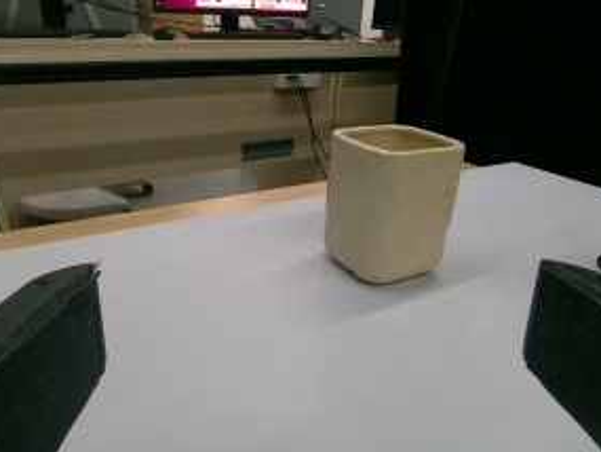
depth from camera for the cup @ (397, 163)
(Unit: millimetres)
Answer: Its depth is about 311mm.
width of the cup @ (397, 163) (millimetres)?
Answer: 95mm wide.
